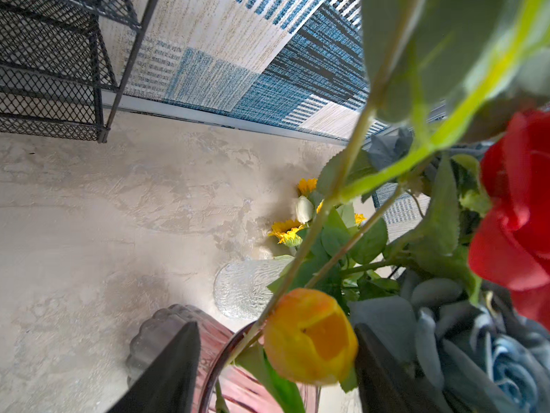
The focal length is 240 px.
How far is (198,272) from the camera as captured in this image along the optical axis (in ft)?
1.184

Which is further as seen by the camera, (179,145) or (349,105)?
(349,105)

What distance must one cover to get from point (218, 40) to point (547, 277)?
37.0 cm

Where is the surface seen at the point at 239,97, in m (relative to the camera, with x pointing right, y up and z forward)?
(-0.066, 0.191, 0.438)

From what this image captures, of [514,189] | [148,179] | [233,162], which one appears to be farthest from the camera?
[233,162]

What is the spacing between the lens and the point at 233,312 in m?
0.380

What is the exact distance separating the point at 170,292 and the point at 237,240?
0.127 meters

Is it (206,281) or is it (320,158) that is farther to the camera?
(320,158)

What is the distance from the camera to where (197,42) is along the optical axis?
0.310 meters

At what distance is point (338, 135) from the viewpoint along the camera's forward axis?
72.4 centimetres

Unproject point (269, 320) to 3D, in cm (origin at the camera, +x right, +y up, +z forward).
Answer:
(-0.2, -4.3, 9.6)

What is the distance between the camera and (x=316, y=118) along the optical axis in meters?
0.584

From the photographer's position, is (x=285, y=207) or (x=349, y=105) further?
(x=349, y=105)

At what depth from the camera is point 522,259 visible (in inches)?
2.85

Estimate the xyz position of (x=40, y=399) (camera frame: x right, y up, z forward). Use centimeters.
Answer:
(-22.7, -17.6, 24.1)

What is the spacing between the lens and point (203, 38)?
306 mm

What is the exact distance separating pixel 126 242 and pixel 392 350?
318 mm

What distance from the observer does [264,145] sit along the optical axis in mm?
510

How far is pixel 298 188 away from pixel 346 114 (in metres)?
0.242

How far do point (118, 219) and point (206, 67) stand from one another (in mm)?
237

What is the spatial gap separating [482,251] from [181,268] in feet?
1.131

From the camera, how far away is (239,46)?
0.331 m

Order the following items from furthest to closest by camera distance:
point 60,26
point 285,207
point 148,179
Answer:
point 285,207
point 148,179
point 60,26
